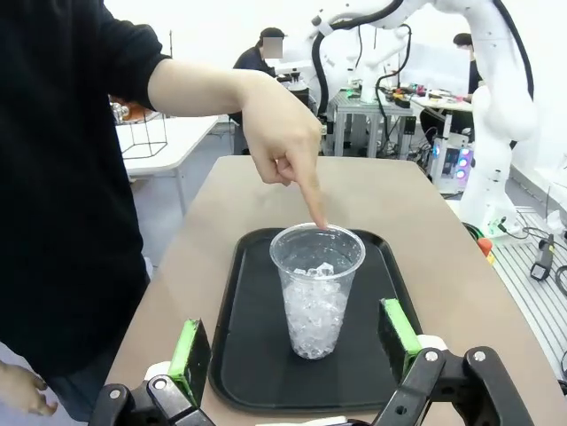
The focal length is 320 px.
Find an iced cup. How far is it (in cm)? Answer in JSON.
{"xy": [317, 261], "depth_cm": 35.8}
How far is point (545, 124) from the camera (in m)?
2.306
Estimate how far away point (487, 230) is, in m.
0.779
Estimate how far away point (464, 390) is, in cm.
9.0
